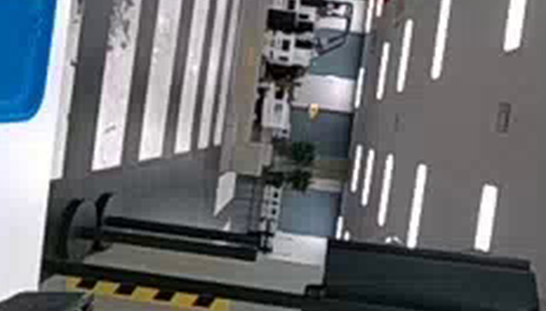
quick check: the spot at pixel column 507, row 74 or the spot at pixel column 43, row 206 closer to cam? the spot at pixel column 43, row 206
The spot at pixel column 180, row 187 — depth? approx. 14ft
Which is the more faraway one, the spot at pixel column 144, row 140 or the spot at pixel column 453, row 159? the spot at pixel column 453, row 159
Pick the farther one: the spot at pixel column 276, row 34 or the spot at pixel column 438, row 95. the spot at pixel column 276, row 34
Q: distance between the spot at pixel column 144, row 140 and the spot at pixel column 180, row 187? approx. 4ft
